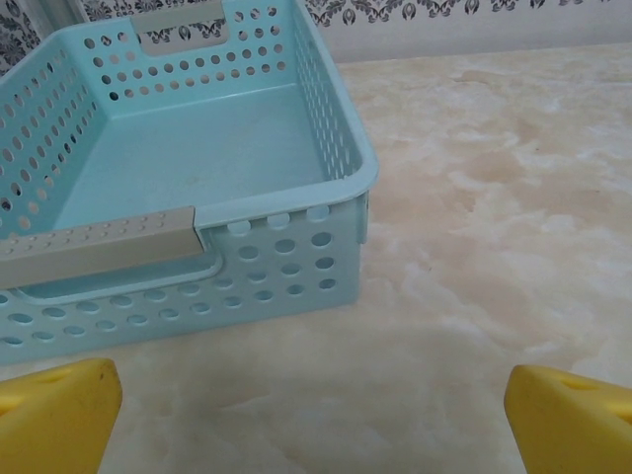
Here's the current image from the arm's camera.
Measured along the approach axis, the fingertips are short of the basket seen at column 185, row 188 by 197 mm.
Compared with the jaws, the basket is off to the left.
